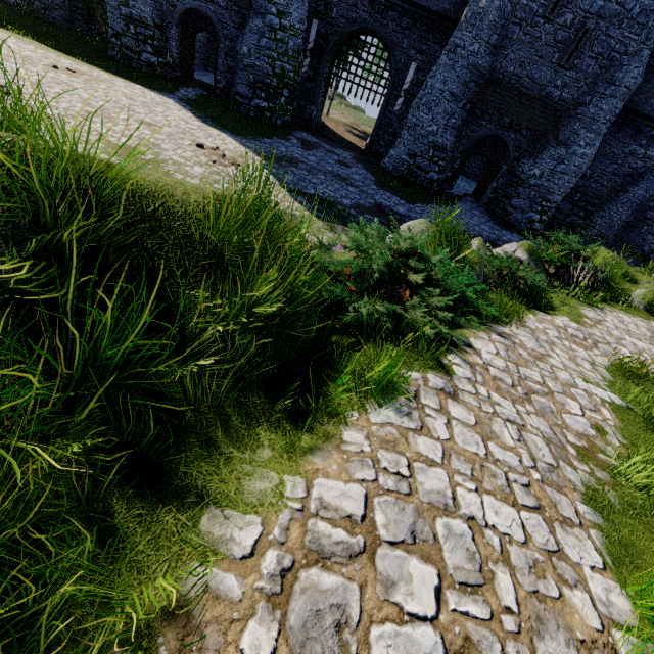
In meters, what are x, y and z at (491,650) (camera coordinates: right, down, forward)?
(0.90, 1.77, 1.79)

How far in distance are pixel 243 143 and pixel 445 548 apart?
18.2 m

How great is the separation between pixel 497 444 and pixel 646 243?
93.4 feet

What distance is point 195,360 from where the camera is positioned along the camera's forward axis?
8.79 feet

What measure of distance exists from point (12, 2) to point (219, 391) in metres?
38.3

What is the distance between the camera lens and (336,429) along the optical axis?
273cm

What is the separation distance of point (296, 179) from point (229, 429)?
14.2 meters

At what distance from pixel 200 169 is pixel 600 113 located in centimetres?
2277

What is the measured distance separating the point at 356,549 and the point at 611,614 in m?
1.93

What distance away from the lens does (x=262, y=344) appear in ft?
10.4

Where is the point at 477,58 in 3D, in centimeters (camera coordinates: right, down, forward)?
(851, -1514, 1845)

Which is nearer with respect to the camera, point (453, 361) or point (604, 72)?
point (453, 361)

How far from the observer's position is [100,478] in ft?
5.88

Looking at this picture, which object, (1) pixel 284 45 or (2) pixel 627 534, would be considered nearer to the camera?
(2) pixel 627 534

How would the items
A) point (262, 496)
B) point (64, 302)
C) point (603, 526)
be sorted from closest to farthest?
point (262, 496) → point (64, 302) → point (603, 526)

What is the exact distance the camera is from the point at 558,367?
530 centimetres

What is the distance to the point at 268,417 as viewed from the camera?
2.70m

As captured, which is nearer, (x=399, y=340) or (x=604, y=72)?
(x=399, y=340)

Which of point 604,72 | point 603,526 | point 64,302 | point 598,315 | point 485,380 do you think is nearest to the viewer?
point 64,302

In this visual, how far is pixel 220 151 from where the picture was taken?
46.4 feet

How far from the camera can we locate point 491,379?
4211 millimetres

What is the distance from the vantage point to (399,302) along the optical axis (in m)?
4.46

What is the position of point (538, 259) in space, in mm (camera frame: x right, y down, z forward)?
(6095, -1963, 9445)
